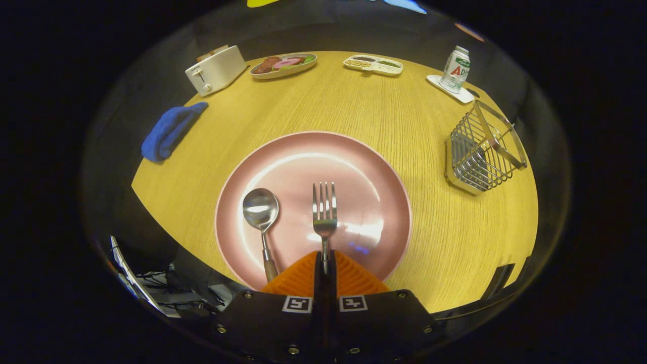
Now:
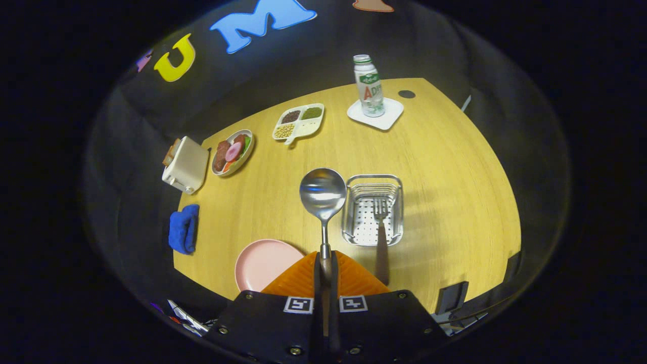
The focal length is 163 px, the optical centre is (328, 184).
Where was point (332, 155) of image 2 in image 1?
[413, 96]
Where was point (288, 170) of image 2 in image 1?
[357, 90]
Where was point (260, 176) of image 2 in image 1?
[317, 85]
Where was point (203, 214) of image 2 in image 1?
[209, 113]
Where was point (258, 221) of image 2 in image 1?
[300, 122]
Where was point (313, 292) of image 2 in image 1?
on the gripper
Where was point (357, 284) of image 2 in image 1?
on the gripper
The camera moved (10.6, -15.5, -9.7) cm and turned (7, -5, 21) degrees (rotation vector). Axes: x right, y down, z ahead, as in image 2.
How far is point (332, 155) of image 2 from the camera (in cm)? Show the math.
In image 1: (413, 96)
Lens distortion: too large to triangulate
Depth ~ 36.3 cm
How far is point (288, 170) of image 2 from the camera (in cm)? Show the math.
In image 1: (357, 90)
Lens distortion: too large to triangulate
Depth ~ 38.1 cm
